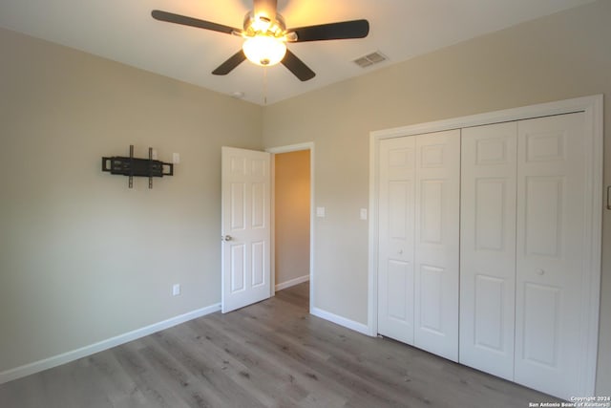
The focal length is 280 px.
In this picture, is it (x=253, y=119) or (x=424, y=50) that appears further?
(x=253, y=119)

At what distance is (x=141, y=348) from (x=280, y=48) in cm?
293

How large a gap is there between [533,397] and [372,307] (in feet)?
4.40

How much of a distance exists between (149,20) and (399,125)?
2.26 m

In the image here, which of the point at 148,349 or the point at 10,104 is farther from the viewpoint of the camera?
the point at 148,349

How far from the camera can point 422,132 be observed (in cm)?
257

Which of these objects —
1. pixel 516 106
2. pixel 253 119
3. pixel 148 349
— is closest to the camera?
pixel 516 106

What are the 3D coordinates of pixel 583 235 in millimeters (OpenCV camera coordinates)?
(1885, 213, 1873)

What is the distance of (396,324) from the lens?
9.09 feet

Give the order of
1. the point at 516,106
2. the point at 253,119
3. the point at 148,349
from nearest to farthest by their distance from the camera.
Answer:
the point at 516,106, the point at 148,349, the point at 253,119

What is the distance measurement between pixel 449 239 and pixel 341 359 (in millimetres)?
1446

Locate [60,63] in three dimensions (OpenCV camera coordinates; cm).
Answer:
(-212, -122, 240)

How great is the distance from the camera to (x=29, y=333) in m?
2.29

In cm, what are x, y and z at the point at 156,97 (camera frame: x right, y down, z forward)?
(-161, -114, 298)

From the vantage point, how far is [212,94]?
3434 mm

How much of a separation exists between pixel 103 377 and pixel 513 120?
384 cm

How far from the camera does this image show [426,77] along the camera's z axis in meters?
2.53

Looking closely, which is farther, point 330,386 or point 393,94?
point 393,94

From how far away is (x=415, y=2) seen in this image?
1.86 meters

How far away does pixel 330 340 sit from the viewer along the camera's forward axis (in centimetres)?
282

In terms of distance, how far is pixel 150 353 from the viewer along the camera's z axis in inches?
103

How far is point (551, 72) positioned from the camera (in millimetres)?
1963

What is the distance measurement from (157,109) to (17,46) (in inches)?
42.1
